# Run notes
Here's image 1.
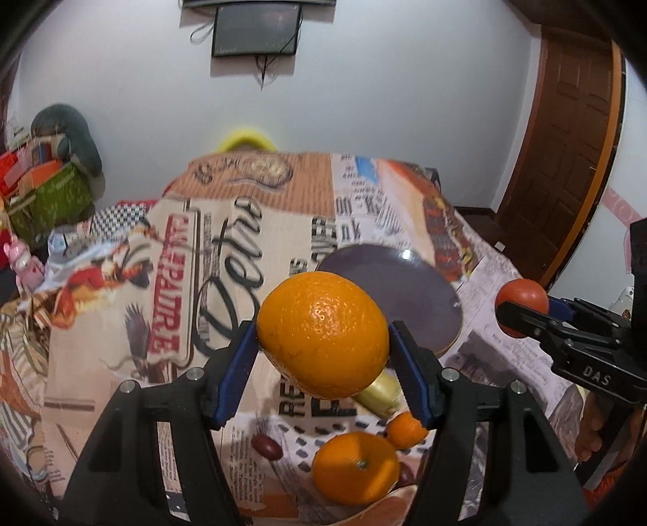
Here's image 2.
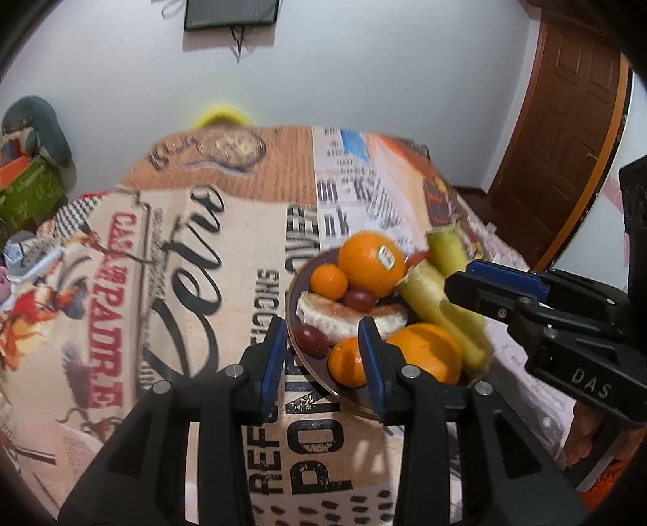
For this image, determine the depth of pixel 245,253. 0.265 meters
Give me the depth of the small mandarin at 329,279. 0.215 meters
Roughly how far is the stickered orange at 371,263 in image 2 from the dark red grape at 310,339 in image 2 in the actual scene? 0.083 meters
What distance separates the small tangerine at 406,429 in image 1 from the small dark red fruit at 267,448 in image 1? 0.111 meters
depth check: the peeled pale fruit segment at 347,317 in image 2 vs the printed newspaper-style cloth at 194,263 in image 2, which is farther the printed newspaper-style cloth
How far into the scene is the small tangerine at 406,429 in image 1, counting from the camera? 0.158 meters
